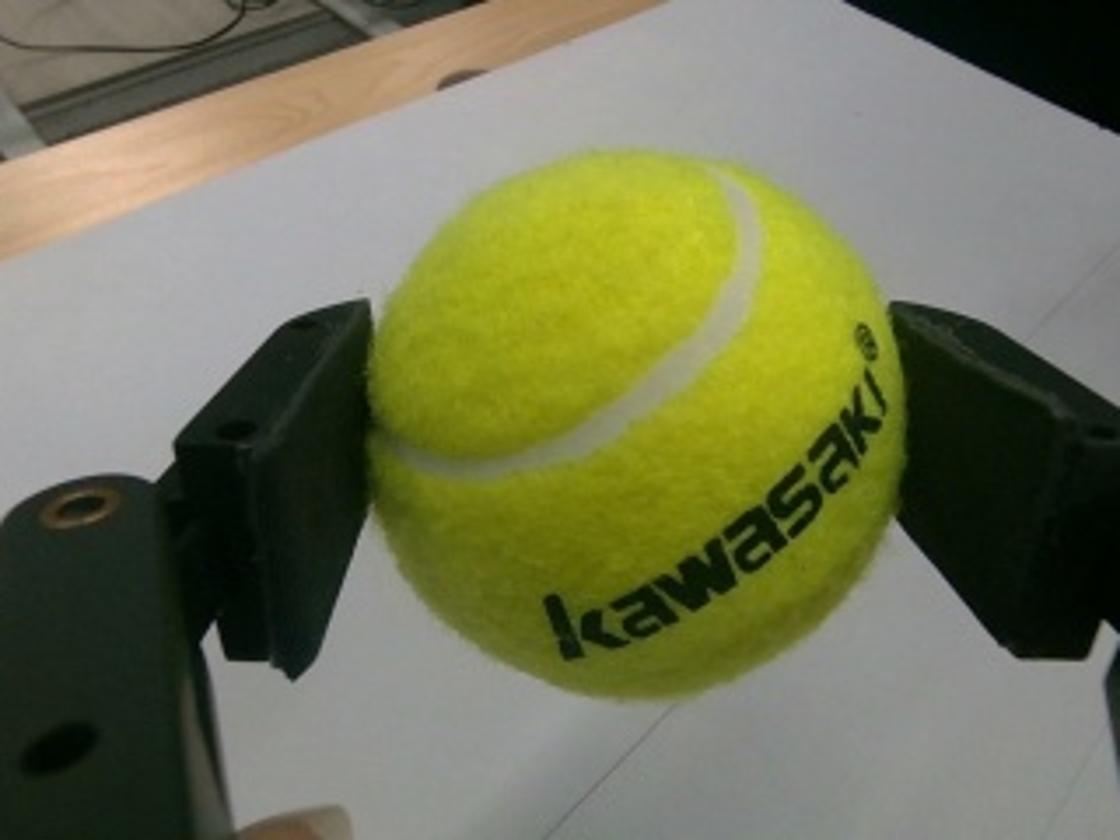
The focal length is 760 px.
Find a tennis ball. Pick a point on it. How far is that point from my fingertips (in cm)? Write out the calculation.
Where the fingertips would meet: pixel (610, 387), depth: about 10.8 cm
Tennis ball: pixel (642, 425), depth: about 8.0 cm
Forward = object depth - fingertip depth = 8.0 - 10.8 = -2.8 cm
Right of the fingertips: about 0.2 cm
Down from the fingertips: about 0.5 cm
Distance = sqrt(forward^2 + right^2 + down^2) = sqrt((-2.8)^2 + 0.2^2 + 0.5^2) = 2.9 cm
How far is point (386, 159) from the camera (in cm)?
36.6
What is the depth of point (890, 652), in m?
0.235
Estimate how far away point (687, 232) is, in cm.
8.5
